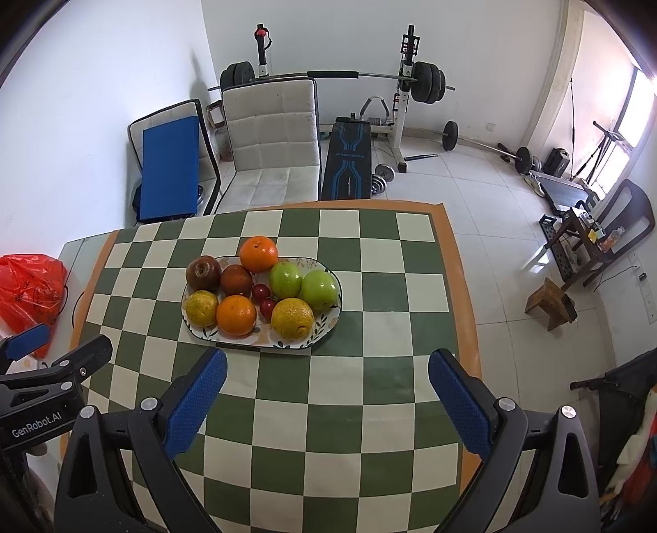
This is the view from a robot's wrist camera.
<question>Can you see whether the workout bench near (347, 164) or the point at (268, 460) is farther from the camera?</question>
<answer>The workout bench near (347, 164) is further.</answer>
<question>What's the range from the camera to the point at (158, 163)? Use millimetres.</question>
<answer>Around 840 mm.</answer>
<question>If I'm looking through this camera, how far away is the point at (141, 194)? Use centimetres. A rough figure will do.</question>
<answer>It's 87 cm away.</answer>
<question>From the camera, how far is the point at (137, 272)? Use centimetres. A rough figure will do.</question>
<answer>About 46 cm from the camera.</answer>
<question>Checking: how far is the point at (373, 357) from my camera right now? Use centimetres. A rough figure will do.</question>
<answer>Roughly 37 cm.</answer>
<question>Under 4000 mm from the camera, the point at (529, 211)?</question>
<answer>yes</answer>
